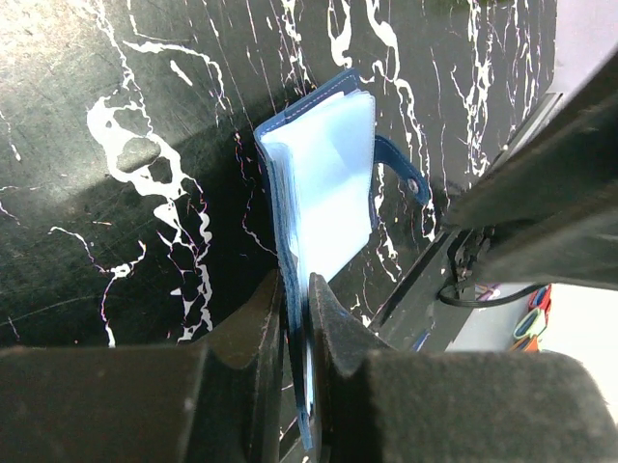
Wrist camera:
| the spot at <176, 165> depth estimate (centimetres) | 15 |
| nearer item, the spot at <382, 193> vs the spot at <55, 138> | spot at <55, 138> |
| nearer the camera, the spot at <24, 332> or the spot at <363, 285> | spot at <24, 332> |
| range to the spot at <44, 166> (centimetres) | 12 |
| the spot at <237, 316> distance from viewpoint (centimetres) | 9 |
| the spot at <363, 285> / the spot at <55, 138> distance (centimetres) | 20 |
